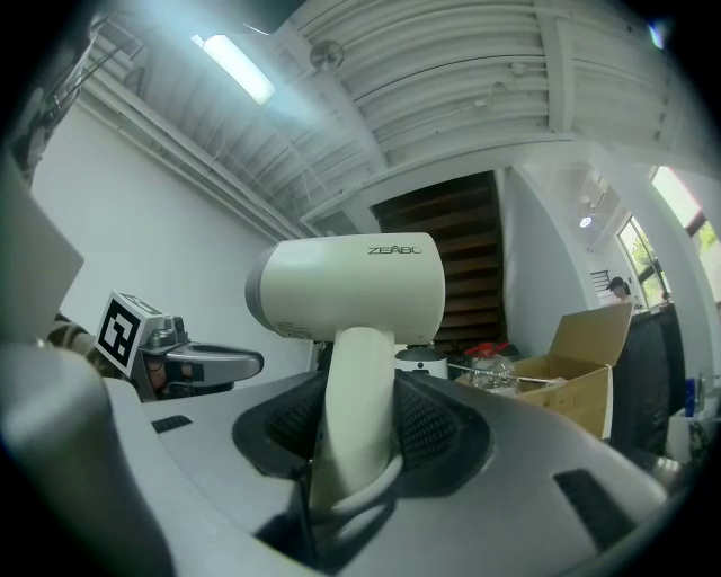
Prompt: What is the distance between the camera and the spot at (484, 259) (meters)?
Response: 1.60 m

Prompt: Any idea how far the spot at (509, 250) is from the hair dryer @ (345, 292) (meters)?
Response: 2.08 m

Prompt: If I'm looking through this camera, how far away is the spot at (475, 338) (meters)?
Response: 2.04 m

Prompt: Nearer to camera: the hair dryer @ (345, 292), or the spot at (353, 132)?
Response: the hair dryer @ (345, 292)

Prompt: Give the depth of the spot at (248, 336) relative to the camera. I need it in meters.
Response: 1.63 m

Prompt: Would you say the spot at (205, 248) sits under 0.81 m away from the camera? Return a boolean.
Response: false

